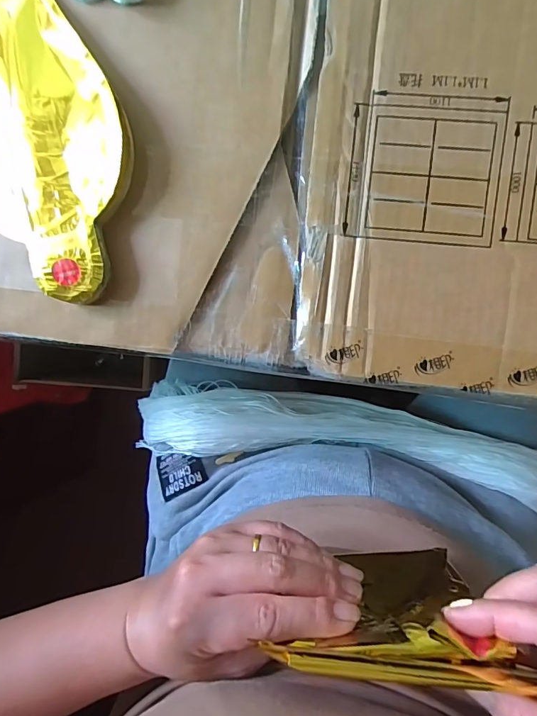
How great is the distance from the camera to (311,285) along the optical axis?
0.247 m

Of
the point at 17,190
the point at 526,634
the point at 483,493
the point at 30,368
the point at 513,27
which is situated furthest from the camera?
the point at 30,368

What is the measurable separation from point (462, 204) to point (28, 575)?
4.381 ft

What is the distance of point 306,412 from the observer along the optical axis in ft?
1.351

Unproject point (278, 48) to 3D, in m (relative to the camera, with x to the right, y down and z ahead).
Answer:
(0.006, -0.178, 0.244)

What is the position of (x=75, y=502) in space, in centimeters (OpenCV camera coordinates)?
(-54.6, 41.1, 122.6)

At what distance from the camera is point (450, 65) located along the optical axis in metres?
0.230

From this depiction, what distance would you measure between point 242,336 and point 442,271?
0.396 feet

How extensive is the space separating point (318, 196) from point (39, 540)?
124.8 cm

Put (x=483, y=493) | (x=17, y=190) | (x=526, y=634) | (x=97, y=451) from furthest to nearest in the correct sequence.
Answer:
(x=97, y=451)
(x=483, y=493)
(x=17, y=190)
(x=526, y=634)

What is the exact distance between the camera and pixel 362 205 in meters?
0.240

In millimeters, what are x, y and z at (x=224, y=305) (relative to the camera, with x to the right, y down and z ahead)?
(-26, -32, 255)

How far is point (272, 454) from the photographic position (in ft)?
1.325

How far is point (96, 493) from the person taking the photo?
1.275 meters

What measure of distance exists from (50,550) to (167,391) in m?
1.006

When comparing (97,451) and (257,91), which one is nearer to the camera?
(257,91)

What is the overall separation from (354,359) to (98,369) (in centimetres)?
74.7

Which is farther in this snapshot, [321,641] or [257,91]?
[257,91]

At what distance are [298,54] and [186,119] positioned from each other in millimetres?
73

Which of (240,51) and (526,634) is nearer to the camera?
(526,634)

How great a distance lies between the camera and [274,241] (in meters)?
0.250

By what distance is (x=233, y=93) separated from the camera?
0.246 metres

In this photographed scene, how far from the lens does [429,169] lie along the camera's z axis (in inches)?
9.23
